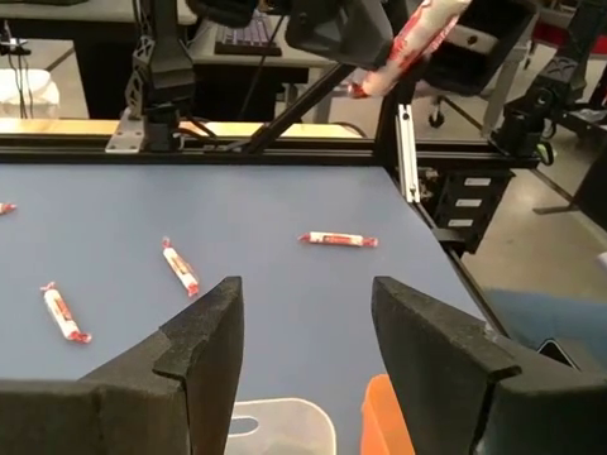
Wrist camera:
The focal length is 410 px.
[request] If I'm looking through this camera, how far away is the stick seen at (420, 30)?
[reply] 15.7 centimetres
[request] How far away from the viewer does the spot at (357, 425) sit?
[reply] 31.7 centimetres
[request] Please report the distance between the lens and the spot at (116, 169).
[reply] 59.4 centimetres
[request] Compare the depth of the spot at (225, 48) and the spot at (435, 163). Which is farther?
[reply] the spot at (225, 48)
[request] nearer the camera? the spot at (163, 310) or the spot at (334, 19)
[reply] the spot at (334, 19)
